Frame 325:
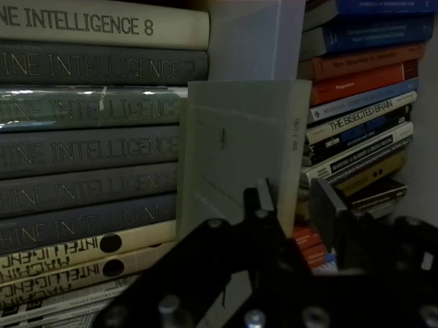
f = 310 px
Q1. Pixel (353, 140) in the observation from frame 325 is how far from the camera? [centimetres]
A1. 47.9 centimetres

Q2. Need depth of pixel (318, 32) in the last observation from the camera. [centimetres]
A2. 41.7 centimetres

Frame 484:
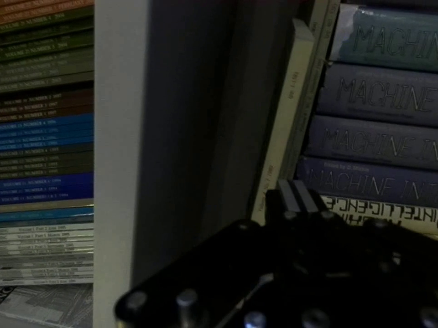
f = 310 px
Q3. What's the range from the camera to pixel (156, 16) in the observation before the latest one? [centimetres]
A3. 32.3 centimetres

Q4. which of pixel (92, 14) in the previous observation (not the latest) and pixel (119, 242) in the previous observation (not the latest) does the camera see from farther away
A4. pixel (119, 242) in the previous observation (not the latest)

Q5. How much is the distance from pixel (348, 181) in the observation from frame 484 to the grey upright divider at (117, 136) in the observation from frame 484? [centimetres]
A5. 21.9 centimetres

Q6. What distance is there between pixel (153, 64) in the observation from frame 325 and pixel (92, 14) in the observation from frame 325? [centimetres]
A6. 7.0 centimetres

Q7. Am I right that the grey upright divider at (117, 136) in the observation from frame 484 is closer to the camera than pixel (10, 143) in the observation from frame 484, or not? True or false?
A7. true

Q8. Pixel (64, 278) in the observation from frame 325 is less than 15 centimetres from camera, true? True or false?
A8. false

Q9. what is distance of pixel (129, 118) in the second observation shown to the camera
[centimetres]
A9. 15.0 centimetres

